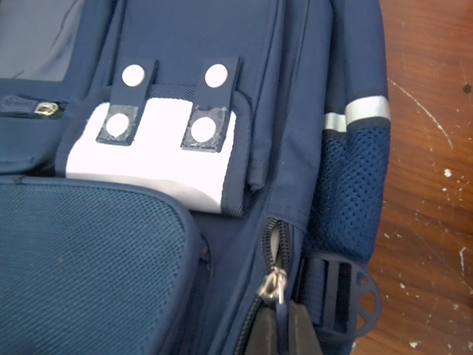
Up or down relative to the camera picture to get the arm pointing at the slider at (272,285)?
up
